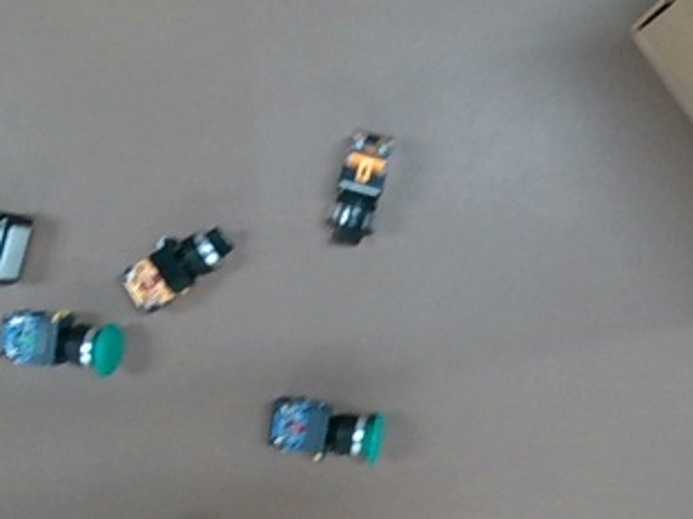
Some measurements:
how far is the spot at column 591, row 308 from the spot at column 502, row 355 in real life
I need it in cm. Just the number.
7.3
Report the depth value at the spot at column 544, row 23. I need it in cm. Just the number.
61.3
Need depth of the spot at column 174, row 67 from the camera. I need it in cm. Just the number.
63.1
Depth to the spot at column 47, row 513, please. I need it in cm. Just the number.
64.8
